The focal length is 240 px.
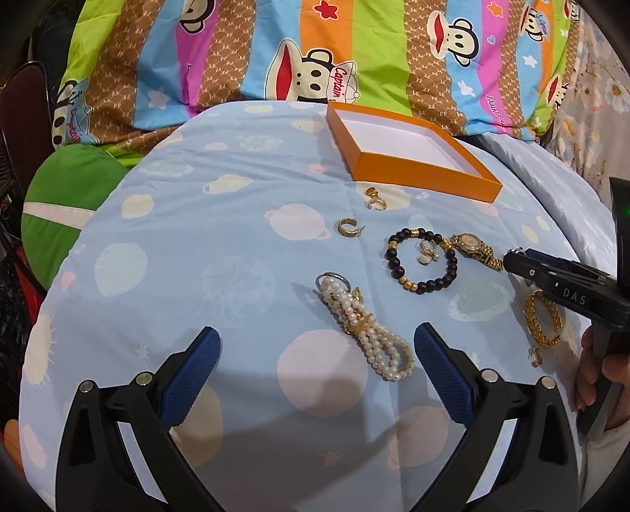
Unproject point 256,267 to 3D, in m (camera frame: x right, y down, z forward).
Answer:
(-0.037, 0.008, 0.151)

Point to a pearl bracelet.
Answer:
(364, 329)

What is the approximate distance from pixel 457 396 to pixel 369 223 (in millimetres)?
149

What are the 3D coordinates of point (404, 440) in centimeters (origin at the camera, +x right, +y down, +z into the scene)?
(4.6, 9.4, 9.1)

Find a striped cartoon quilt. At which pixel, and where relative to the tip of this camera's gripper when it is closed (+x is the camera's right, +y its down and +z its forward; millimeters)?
(315, 51), offset (2, -496, 275)

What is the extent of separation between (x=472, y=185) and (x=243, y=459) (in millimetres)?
324

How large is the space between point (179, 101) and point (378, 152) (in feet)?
1.66

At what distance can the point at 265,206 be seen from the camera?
7.48 inches

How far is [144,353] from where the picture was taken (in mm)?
103

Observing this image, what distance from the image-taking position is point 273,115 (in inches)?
13.33

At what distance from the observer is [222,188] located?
20.0 cm

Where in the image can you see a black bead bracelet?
(423, 260)

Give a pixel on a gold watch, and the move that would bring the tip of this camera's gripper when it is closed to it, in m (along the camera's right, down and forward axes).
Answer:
[475, 250], offset (0.137, -0.039, 0.044)

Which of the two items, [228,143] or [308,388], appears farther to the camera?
[228,143]

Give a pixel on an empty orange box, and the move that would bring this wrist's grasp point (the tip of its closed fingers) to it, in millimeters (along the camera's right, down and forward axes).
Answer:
(423,168), offset (112, -124, 89)

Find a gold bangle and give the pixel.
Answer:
(543, 317)

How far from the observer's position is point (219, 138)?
0.27 meters

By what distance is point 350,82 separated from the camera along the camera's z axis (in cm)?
46.0

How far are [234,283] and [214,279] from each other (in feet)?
0.04

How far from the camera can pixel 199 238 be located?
160 mm

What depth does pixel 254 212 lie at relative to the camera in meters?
0.18

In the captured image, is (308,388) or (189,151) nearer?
(308,388)

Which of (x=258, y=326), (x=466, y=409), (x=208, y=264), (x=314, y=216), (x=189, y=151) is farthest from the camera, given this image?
(x=189, y=151)
